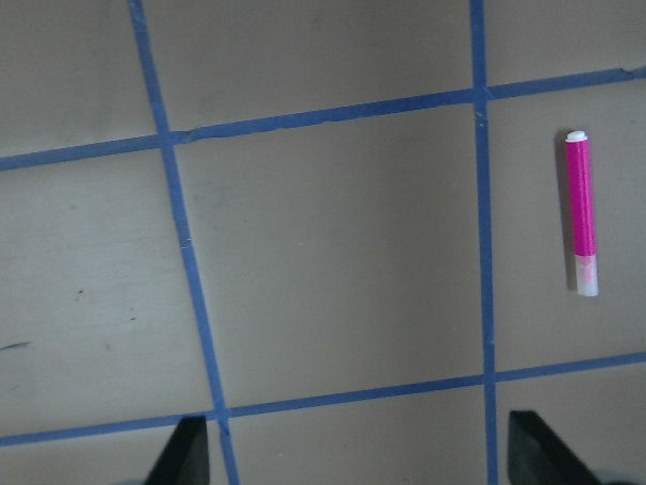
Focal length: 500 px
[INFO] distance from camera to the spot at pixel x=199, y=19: 35 cm.
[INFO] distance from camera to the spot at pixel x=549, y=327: 42 cm.
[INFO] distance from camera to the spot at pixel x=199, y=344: 42 cm.
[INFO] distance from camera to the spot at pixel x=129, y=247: 39 cm.
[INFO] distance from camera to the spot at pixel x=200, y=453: 14 cm.
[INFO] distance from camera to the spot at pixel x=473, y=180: 39 cm.
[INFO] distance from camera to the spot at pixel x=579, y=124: 38 cm.
